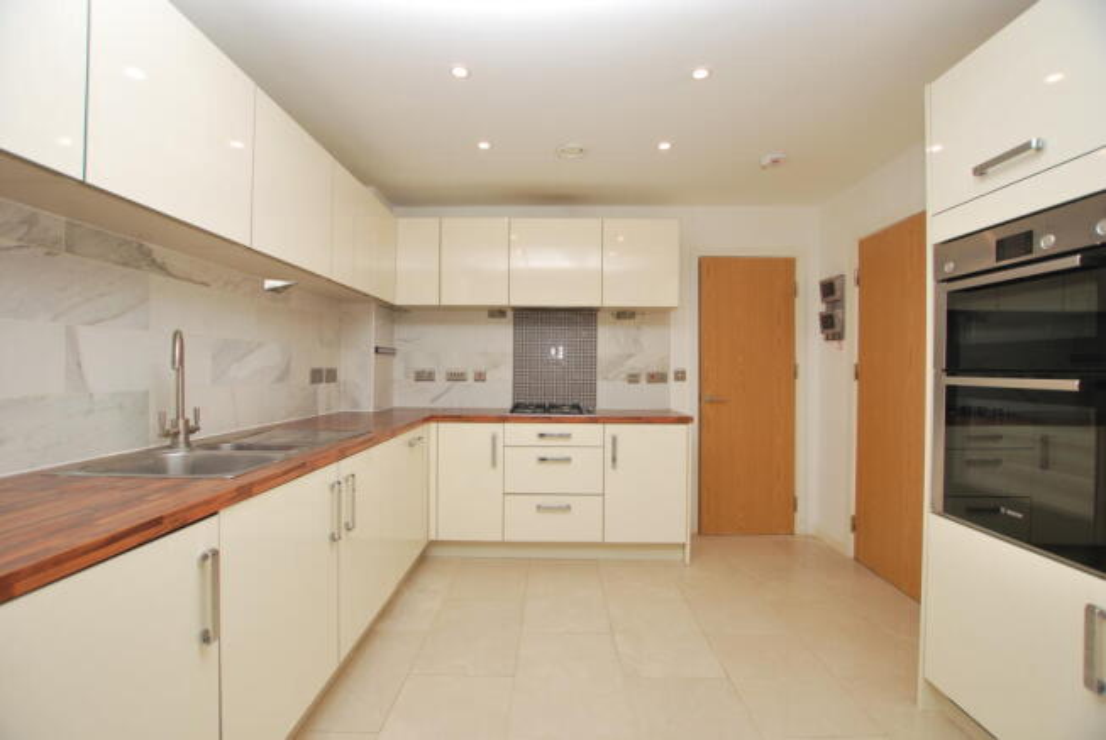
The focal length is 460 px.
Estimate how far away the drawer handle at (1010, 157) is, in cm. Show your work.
Endpoints: (971, 173), (1043, 142)
Actual size ≈ 21.9 cm
Apparent size = √((1043 - 971)² + (173 - 142)²) = 78 px
Distance = focal length · actual size / apparent size = 460 · 21.9 / 78 = 129.2 cm
